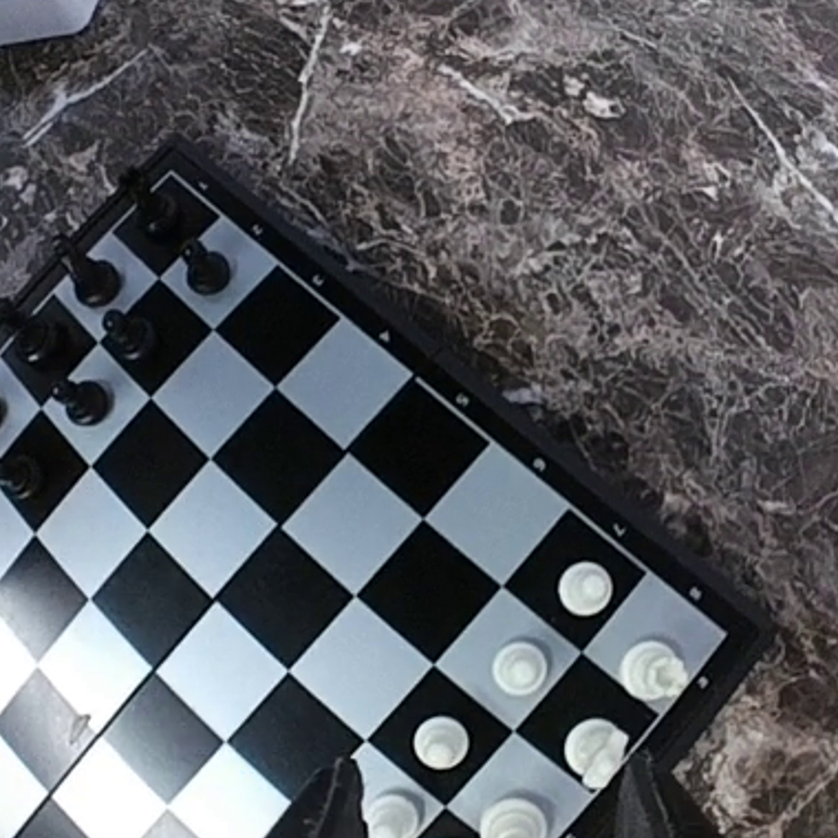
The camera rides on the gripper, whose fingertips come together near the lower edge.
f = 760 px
lateral correction for the black pawn near 208,267 ... left
the board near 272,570 left-right relation to gripper ... left
forward fingertip travel left to the board (centimetres) ... 12.0
forward distance from the fingertips along the gripper's axis to the black pawn near 208,267 (centimetres) ... 17.6
